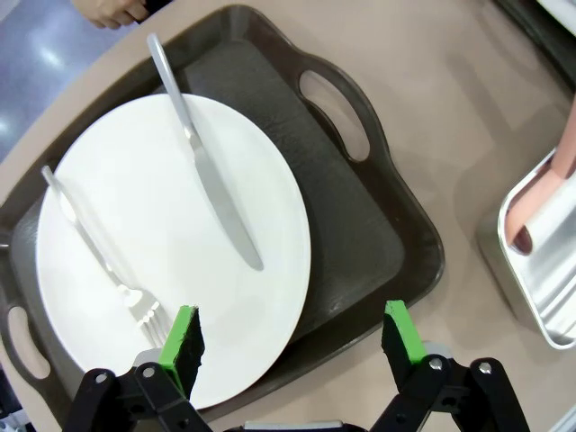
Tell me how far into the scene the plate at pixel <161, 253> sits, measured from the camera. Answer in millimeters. 241 mm.
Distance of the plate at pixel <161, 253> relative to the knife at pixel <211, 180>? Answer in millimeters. 69 mm.
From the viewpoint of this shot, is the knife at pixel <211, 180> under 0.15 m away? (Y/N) N.
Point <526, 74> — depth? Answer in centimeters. 23.1 cm.
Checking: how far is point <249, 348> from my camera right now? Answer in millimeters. 217 mm.
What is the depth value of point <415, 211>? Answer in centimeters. 20.9 cm.
